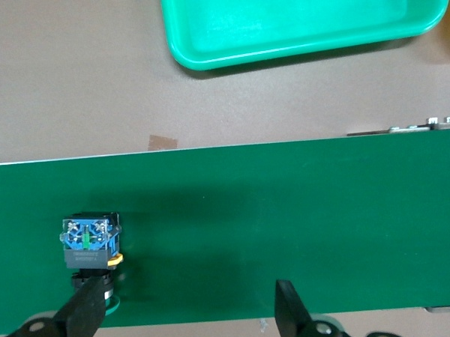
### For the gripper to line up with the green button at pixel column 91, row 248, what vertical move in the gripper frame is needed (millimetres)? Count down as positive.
-5

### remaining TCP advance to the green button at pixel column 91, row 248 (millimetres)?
49

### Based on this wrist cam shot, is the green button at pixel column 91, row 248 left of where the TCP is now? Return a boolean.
true

